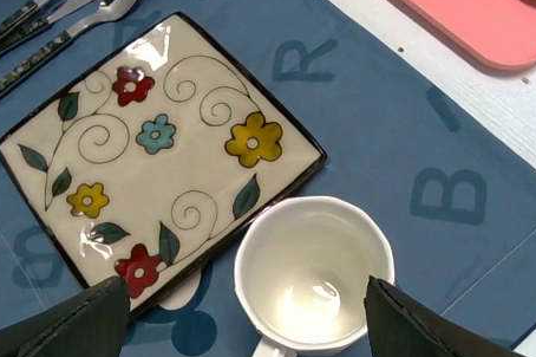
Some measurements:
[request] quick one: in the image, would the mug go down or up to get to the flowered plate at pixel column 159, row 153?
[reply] up
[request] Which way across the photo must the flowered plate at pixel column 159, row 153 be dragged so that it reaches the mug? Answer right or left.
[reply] right
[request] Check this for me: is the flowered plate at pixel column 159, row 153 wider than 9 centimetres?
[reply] yep
